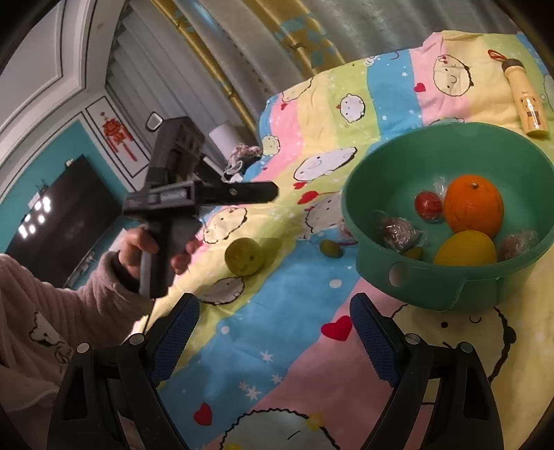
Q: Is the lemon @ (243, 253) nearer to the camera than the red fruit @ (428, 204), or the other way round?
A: the red fruit
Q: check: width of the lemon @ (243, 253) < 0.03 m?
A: no
